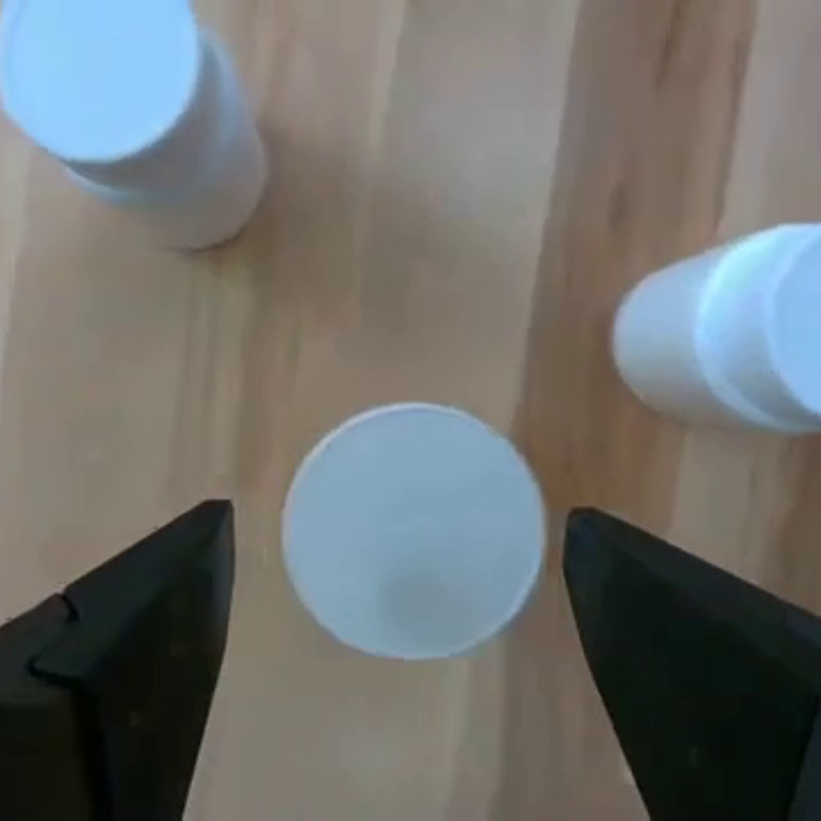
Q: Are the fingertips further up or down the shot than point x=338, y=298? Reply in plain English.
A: In the shot, the fingertips appear further down.
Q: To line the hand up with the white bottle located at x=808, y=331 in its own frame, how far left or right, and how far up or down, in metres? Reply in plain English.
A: You'd move 0.064m to the right and 0.028m up.
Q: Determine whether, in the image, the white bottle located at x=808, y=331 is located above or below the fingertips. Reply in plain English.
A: In the image, the white bottle located at x=808, y=331 is above the fingertips.
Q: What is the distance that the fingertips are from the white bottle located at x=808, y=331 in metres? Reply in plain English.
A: Around 0.073m, I'd say.
